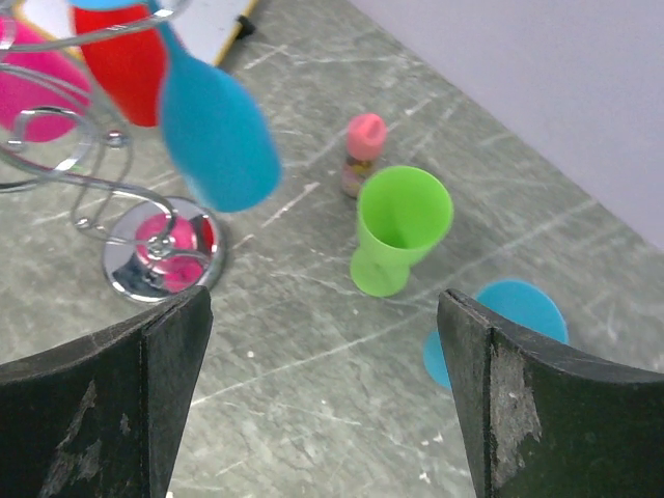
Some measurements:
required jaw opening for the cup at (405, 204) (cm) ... 7.5
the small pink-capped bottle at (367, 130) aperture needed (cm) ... 3.5
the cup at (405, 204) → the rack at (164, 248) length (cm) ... 28.4
